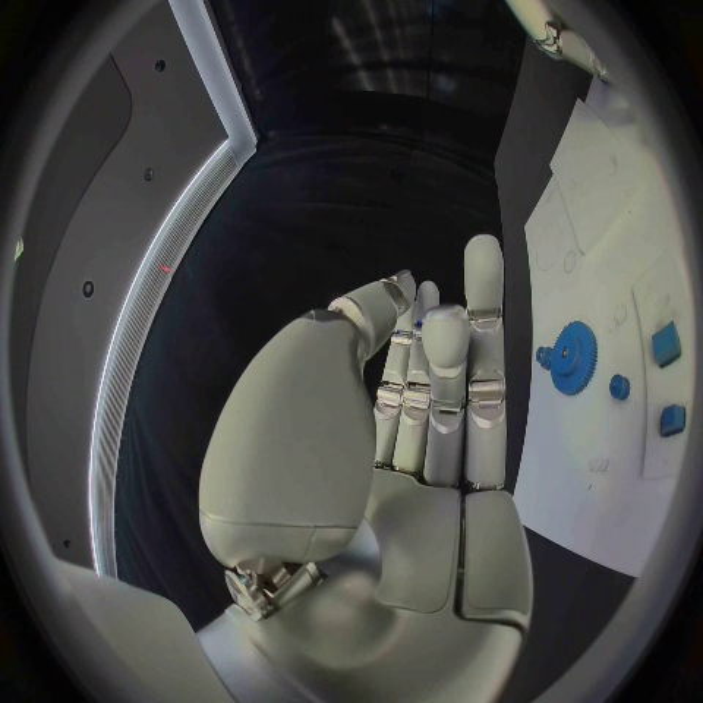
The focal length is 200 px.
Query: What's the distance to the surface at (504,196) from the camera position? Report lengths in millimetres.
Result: It's 362 millimetres away.
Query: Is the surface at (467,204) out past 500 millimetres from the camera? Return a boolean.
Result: True
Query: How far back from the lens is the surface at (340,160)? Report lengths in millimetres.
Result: Looks like 868 millimetres.
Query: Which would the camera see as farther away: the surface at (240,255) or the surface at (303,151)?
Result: The surface at (303,151) is deeper.
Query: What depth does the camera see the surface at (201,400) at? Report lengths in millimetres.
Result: Approximately 676 millimetres.
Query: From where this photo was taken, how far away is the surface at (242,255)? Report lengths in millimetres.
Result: Approximately 821 millimetres.
